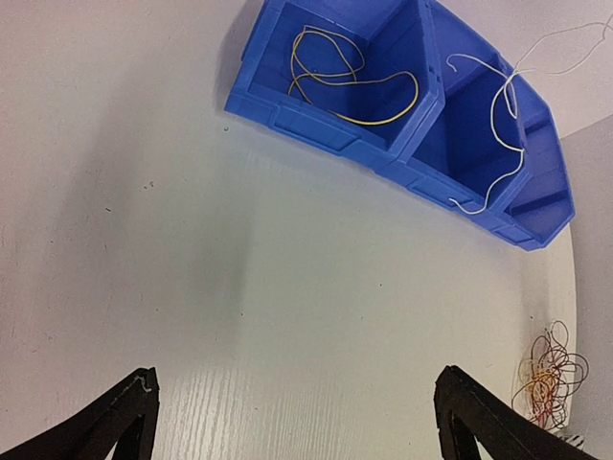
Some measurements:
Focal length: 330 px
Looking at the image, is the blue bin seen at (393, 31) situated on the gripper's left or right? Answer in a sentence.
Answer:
The blue bin seen at (393, 31) is positioned to the gripper's right.
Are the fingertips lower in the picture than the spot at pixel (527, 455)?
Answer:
No.
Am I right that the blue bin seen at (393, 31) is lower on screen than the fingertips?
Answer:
No.
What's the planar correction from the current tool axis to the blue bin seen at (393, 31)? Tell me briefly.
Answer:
Move 11.3 cm to the right and 15.5 cm up.
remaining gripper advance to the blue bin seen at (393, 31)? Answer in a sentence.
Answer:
In the gripper's forward direction, the gap from the tips to the blue bin seen at (393, 31) measures 33.3 cm.
